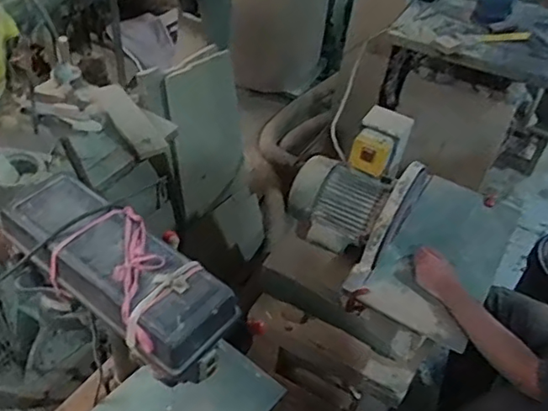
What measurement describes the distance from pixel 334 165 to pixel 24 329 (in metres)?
0.977

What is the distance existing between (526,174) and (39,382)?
200.0 centimetres

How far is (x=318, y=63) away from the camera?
2.840 m

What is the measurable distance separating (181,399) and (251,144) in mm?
1546

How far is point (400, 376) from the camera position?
136.3cm

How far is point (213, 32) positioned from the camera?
168.3cm

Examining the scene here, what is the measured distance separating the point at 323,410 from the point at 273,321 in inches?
12.82

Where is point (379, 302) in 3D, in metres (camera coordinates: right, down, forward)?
(0.223, 0.208, 1.189)

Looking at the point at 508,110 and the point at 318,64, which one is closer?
the point at 508,110

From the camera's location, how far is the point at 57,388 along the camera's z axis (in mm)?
1617

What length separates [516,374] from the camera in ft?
3.391

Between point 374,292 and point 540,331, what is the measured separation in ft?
1.546

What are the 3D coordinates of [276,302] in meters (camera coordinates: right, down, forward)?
(0.005, 0.260, 1.491)

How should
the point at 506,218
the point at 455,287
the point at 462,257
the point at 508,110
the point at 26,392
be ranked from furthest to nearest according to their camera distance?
the point at 508,110 > the point at 26,392 > the point at 506,218 > the point at 462,257 > the point at 455,287

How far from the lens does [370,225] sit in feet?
4.351

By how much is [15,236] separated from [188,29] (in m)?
1.016

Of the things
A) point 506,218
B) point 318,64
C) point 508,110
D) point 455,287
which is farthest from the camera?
point 318,64

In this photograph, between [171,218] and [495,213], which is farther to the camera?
[171,218]

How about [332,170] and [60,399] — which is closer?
[332,170]

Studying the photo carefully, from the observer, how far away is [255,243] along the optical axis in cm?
192.2

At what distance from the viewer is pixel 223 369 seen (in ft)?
3.481

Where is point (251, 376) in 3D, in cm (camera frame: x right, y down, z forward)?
(-4.3, 33.1, 105.8)

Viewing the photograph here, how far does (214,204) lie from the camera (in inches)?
70.92
